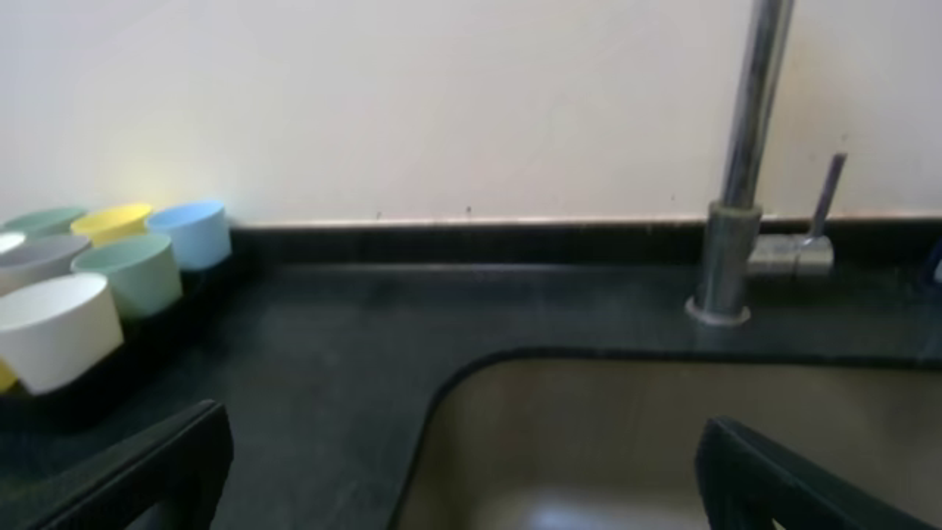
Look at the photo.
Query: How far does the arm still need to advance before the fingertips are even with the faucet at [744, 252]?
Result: Approximately 25.2 cm.
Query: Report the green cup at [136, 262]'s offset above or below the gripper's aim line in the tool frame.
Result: Move 10.6 cm down.
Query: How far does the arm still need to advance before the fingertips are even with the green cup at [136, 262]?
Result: Approximately 26.7 cm.
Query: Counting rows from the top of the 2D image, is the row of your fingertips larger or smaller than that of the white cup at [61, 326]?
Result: The row number is larger for the fingertips.
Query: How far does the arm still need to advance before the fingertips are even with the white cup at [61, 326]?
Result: Approximately 18.9 cm.
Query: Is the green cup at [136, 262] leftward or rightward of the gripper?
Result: From what I can see, left.
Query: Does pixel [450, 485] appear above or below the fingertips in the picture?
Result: In the picture, pixel [450, 485] is below the fingertips.
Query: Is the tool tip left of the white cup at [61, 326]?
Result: no
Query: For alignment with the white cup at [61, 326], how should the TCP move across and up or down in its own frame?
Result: Move the gripper 28.0 cm to the left and 11.3 cm down.
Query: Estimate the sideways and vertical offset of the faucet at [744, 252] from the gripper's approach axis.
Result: The sideways and vertical offset from the gripper's axis to the faucet at [744, 252] is 20.0 cm to the right and 8.4 cm down.
